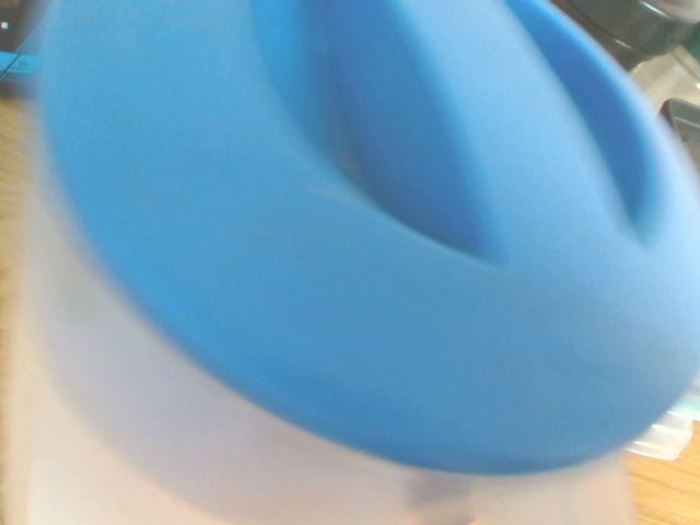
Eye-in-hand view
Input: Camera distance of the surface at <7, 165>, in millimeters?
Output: Roughly 353mm.
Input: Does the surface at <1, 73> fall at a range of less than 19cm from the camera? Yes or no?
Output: no
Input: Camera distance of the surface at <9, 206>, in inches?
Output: 13.4in from the camera.
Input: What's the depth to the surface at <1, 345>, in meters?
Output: It's 0.317m away.
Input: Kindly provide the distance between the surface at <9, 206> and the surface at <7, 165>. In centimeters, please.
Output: Estimated: 2.6cm.
